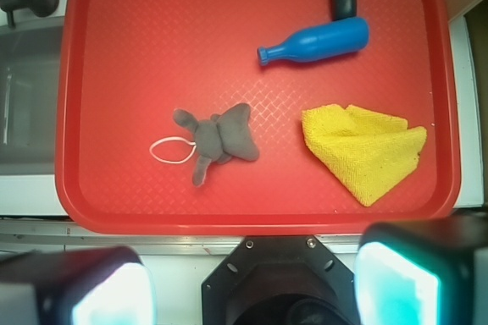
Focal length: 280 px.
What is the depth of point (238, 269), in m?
0.263
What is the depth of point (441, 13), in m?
0.288
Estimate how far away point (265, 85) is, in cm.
29.3
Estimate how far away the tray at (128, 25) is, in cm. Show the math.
Real size ~ 41.4 cm
Edges: (58, 96), (454, 96)
Apparent size = 454 - 58 = 396 px
Depth = focal length * real size / apparent size = 280 * 41.4 / 396 = 29.3 cm
